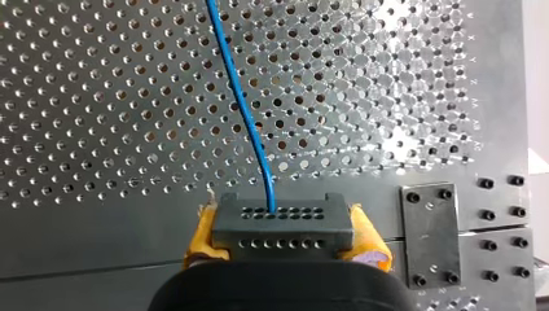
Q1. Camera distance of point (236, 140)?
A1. Its depth is about 14.2 inches.

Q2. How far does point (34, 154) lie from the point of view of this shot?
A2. It's roughly 14.1 inches from the lens.

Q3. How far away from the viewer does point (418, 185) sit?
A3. It's about 14.4 inches away.

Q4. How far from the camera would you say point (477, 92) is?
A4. Depth: 14.3 inches.

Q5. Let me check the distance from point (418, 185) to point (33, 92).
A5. Just about 14.3 inches.

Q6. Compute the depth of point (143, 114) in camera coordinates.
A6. I'd estimate 14.1 inches.

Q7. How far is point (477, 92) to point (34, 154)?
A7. About 16.2 inches.

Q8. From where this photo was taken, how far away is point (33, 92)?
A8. Looks like 13.9 inches.

